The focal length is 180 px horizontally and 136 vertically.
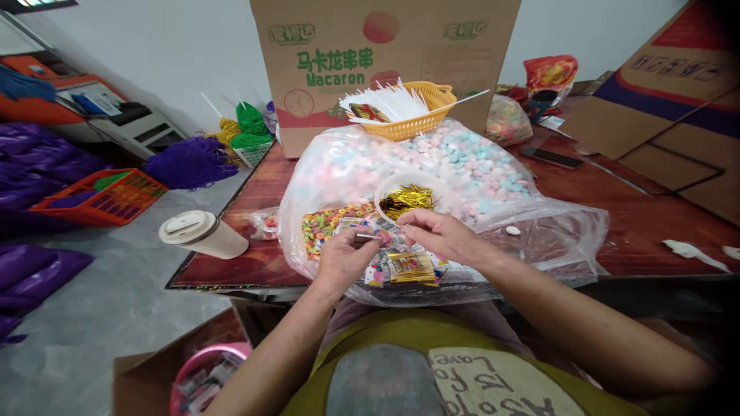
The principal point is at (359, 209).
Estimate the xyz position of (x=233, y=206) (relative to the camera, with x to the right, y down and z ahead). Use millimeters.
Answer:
(-380, -12, 549)

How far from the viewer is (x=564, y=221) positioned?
0.389 m

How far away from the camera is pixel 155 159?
165.8 centimetres

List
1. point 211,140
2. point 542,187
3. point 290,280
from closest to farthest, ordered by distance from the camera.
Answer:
1. point 290,280
2. point 542,187
3. point 211,140

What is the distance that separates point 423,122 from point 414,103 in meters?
0.117

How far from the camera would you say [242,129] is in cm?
161.0

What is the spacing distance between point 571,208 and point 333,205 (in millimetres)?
449

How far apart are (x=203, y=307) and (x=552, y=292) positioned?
1481 mm

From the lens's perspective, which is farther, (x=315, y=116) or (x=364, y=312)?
(x=315, y=116)

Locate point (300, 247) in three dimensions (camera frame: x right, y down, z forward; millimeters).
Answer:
(-96, 81, 294)

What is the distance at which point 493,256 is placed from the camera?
0.186 metres

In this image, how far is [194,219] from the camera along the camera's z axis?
1.057ft

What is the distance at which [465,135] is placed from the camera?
49.8 centimetres

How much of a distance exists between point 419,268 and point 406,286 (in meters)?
0.049

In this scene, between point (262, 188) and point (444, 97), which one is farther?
point (262, 188)

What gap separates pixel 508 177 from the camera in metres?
0.473

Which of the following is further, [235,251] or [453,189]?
[453,189]

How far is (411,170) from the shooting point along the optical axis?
46.2 cm

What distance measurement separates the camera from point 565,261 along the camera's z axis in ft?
1.151

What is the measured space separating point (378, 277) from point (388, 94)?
0.593 metres

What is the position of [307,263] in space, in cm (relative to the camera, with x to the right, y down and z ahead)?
(-8.2, 11.2, 28.7)

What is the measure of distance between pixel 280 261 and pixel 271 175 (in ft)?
1.390

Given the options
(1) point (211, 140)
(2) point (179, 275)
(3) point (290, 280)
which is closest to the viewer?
(3) point (290, 280)
